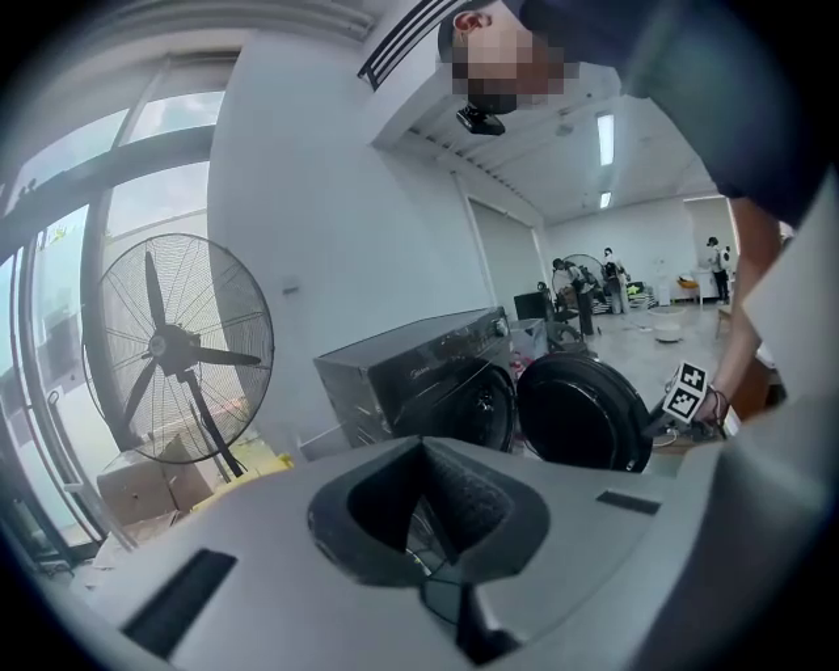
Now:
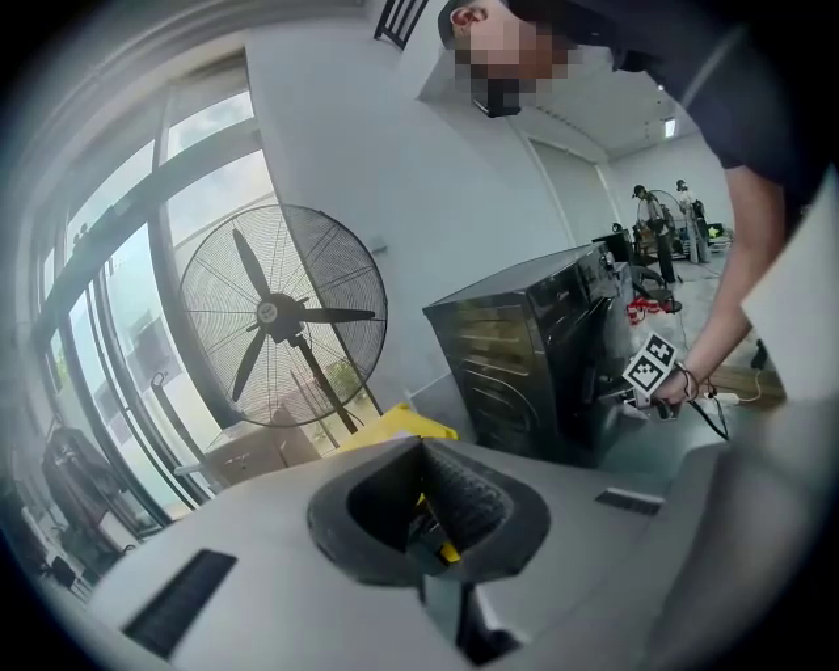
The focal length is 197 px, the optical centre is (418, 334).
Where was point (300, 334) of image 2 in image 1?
[191, 370]
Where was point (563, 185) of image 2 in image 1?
[493, 246]
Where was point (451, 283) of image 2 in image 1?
[360, 332]
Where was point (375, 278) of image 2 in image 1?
[264, 324]
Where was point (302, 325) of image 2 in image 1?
[192, 361]
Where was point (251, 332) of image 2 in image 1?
[144, 360]
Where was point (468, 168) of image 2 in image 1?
[400, 220]
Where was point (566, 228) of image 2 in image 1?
[490, 286]
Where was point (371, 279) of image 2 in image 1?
[260, 325]
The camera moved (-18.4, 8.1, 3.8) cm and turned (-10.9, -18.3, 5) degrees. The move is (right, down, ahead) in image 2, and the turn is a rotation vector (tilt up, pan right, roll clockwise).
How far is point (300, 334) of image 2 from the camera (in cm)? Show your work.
Match in image 1: (191, 370)
Lens distortion: too large to triangulate
Depth ≈ 68.3 cm
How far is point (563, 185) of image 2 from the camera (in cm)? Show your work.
Match in image 1: (493, 246)
Lens distortion: too large to triangulate
Depth ≈ 191.7 cm
